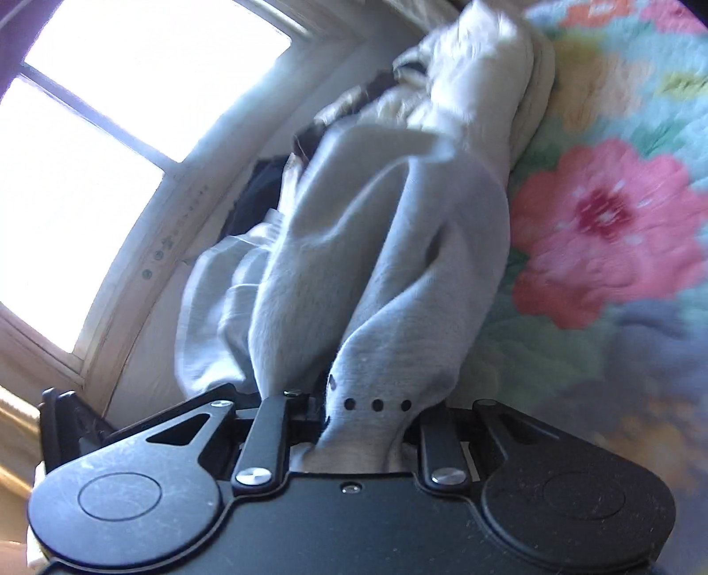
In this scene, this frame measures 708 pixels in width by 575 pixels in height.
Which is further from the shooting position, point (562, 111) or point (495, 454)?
point (562, 111)

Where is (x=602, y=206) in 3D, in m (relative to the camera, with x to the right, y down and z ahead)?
(0.174, -0.070, 0.172)

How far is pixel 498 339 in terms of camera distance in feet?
0.647

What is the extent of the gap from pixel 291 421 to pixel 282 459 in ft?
0.069

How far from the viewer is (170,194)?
2.882 feet

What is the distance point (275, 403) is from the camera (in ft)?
0.285

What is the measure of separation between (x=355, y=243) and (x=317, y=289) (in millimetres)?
19

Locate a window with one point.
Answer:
(111, 133)

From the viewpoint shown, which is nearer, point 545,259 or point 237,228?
point 545,259

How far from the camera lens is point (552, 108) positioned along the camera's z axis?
0.253 meters

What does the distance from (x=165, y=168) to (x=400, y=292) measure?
1.059m

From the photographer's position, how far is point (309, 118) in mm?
972

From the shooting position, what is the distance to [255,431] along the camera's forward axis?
72 mm

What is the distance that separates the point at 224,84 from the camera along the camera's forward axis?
90.3cm

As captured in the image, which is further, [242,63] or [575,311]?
[242,63]

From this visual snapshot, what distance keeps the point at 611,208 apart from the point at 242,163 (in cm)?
101.0

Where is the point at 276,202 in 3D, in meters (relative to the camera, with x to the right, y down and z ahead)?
(-0.159, -0.226, 0.670)

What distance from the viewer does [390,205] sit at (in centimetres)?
10.2

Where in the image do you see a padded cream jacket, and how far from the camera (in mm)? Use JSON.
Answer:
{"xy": [487, 89], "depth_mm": 225}

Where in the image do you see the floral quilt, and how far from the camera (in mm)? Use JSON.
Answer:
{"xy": [598, 230], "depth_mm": 168}
